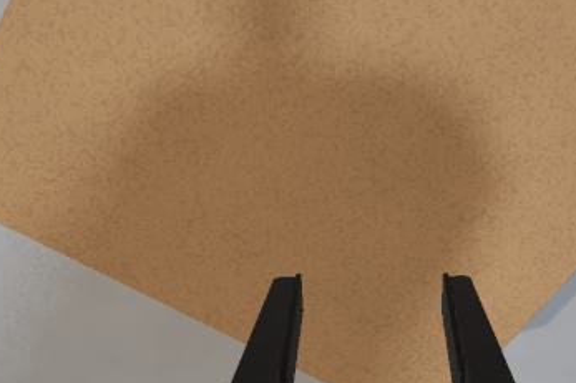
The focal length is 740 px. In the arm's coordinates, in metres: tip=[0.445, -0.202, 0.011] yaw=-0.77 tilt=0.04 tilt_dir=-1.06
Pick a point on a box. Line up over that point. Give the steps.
Box: pixel (366, 95)
Where the gripper would land: (357, 73)
Gap right in the image ≈ 0.002 m
Gap up in the image ≈ -0.006 m
Image right, in the arm's axes = (cos(yaw), sin(yaw)) = (cos(-0.77), sin(-0.77)) = (0.718, -0.696)
Image up, in the arm's axes = (-sin(yaw), cos(yaw)) = (0.696, 0.718)
Move = gap right × image right + gap up × image up = 0.002 × (0.718, -0.696) + (-0.006) × (0.696, 0.718) = (-0.003, -0.006) m
New position = tip + move = (0.445, -0.202) + (-0.003, -0.006) = (0.442, -0.208) m
Length of the move = √((-0.003)² + (-0.006)²) = 0.007 m
Lined up already (within 0.02 m)? 0.007 < 0.02, so yes
